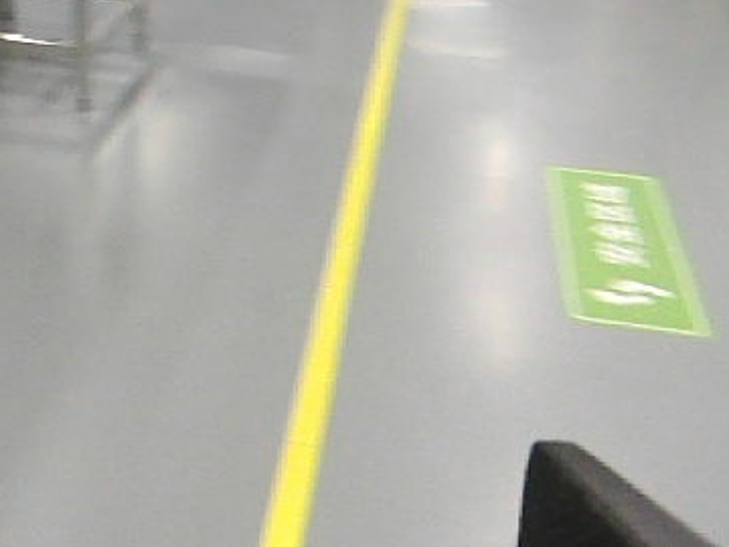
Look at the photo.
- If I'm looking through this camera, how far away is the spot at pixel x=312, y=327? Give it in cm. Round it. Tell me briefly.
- Looking through the camera, the spot at pixel x=312, y=327 is about 200 cm away.
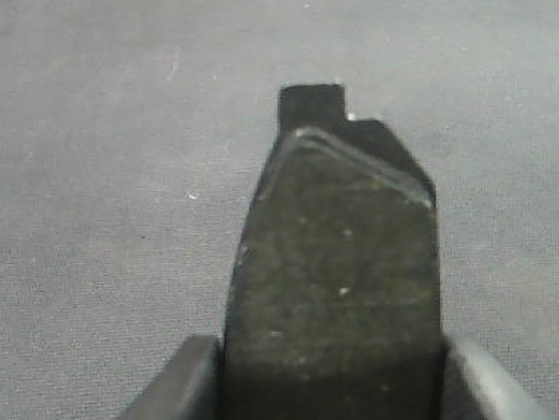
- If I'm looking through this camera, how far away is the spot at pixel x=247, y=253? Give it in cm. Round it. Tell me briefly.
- Looking through the camera, the spot at pixel x=247, y=253 is about 12 cm away.
